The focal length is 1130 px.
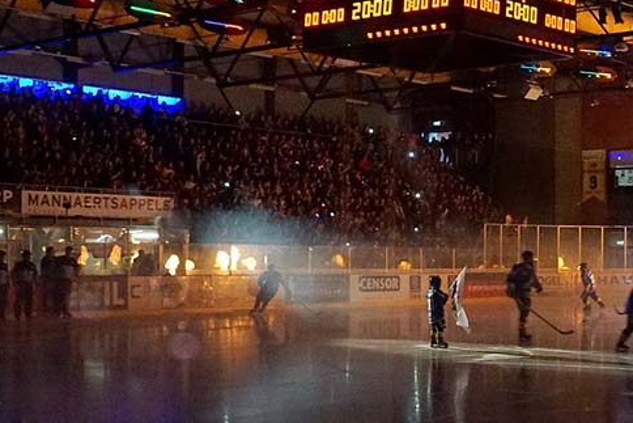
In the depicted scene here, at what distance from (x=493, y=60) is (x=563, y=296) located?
2406cm

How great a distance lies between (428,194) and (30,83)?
53.3 feet

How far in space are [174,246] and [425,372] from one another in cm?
1713

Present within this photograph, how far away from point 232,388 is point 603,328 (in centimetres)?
1381

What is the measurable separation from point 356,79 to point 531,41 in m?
30.8

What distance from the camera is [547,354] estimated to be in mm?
19642

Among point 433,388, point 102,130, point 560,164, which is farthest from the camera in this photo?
point 560,164

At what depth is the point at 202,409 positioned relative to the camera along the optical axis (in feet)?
43.0

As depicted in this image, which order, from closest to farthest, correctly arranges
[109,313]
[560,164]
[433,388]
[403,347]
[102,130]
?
[433,388] → [403,347] → [109,313] → [102,130] → [560,164]

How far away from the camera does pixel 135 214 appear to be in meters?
32.6

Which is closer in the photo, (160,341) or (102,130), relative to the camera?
(160,341)

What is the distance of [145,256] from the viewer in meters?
32.2

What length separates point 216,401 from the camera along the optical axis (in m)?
13.8

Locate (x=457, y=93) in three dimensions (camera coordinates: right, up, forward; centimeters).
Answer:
(651, 545, 5192)

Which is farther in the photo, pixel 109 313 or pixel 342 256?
pixel 342 256

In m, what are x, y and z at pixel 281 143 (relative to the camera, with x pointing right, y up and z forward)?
(-1.28, 2.52, 41.92)

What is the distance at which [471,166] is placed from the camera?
168 ft

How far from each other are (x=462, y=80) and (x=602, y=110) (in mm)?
8173

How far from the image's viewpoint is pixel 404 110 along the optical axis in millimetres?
54100

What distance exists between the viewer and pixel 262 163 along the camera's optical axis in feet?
131

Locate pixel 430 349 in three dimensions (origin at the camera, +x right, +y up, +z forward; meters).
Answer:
(2.11, -2.52, 20.82)

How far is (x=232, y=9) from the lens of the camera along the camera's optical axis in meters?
28.4

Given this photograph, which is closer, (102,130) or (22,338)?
(22,338)
